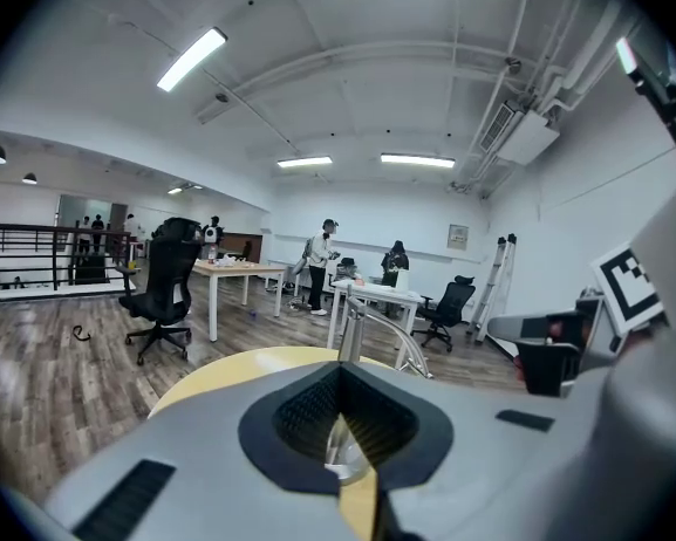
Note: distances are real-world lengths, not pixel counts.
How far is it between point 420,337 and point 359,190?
3.698m

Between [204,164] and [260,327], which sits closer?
[260,327]

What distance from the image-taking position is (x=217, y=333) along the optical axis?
1720 millimetres

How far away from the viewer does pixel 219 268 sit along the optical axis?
156.4 cm

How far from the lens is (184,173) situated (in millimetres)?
2564

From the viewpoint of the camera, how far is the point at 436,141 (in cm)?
253.2

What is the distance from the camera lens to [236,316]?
2.266m

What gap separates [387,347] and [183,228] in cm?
246.7

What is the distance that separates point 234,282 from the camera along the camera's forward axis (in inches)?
164.20

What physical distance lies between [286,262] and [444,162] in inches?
161.59

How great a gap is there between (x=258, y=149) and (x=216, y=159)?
1048 millimetres

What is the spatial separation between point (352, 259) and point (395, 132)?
2.876 meters

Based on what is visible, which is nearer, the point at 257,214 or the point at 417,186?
the point at 417,186

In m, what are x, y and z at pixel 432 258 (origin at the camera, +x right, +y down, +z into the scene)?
(2.196, -0.288, 3.812)

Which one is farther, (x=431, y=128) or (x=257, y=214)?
(x=257, y=214)

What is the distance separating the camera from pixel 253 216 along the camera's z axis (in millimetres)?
5194

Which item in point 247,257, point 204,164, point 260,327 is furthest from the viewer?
point 247,257

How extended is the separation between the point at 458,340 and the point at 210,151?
19.972 feet

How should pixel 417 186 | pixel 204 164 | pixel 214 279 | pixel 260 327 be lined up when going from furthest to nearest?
pixel 417 186 > pixel 204 164 > pixel 260 327 > pixel 214 279

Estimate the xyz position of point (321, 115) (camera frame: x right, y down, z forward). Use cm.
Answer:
(-28.7, -275.4, 254.1)

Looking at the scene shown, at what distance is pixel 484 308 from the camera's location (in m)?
2.720

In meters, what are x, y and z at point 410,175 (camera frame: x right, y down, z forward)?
(1.695, -2.237, 3.685)

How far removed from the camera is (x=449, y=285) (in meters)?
2.679
